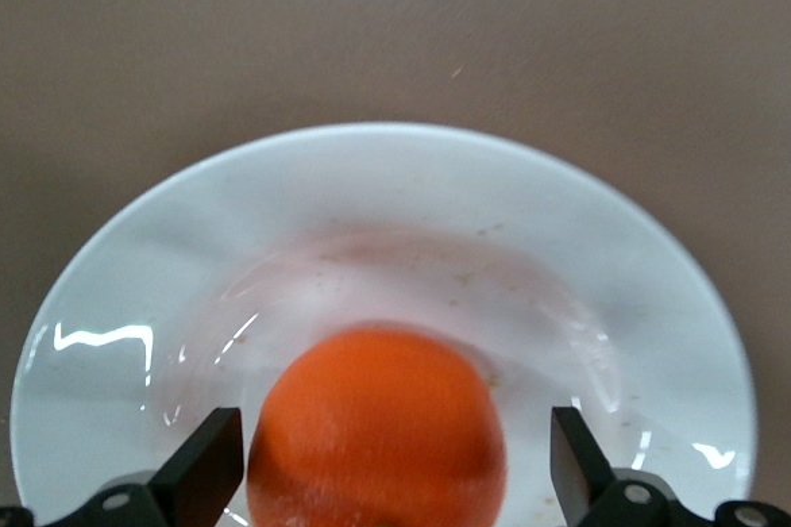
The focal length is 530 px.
(1) Gripper needs to face the plate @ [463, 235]. What's the shift across and up/down? Use centimetres.
Solution: Right 2 centimeters, then up 6 centimeters
(2) How far are the pincers' tips from the orange? Use centimetres.
Solution: 3 centimeters
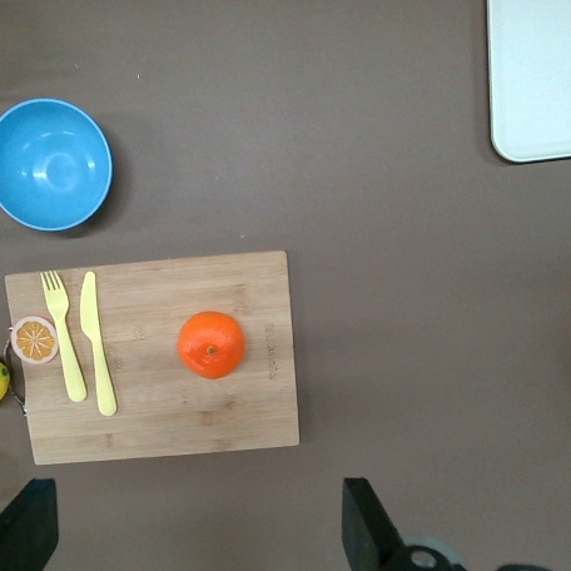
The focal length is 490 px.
(3) How far are the pincers' tips from the orange @ [212, 337]? Use centimetres.
Solution: 36 centimeters
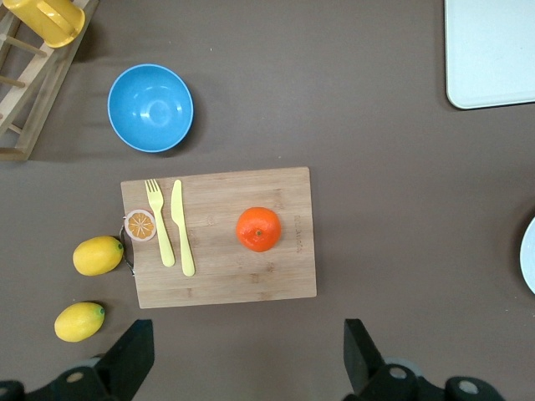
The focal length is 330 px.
(4) How far are the pincers' tips from the orange @ [259, 229]? Use centimetres.
Solution: 36 centimeters
